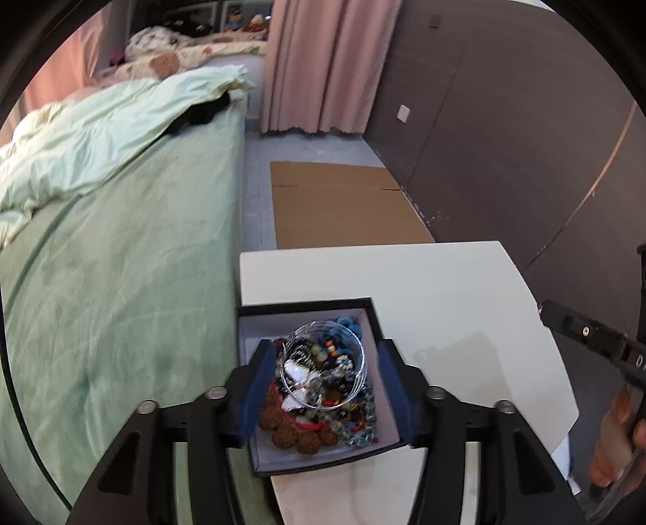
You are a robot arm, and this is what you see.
Seen from the camera, the spot at pixel (372, 411) lies at a depth of 0.174 m.
Measured from the camera, the spot at pixel (516, 211) is 0.593 m away.
In camera coordinates, the spot at pixel (257, 274) has a depth of 0.248 m.
Of the spot at pixel (476, 178) and the spot at pixel (450, 448), the lower depth value goes to the spot at pixel (450, 448).
Out of the spot at pixel (227, 106) and the spot at pixel (275, 159), closest to the camera is the spot at pixel (227, 106).
Going straight from the spot at pixel (476, 178) to the spot at pixel (257, 274) covers 0.876 m.
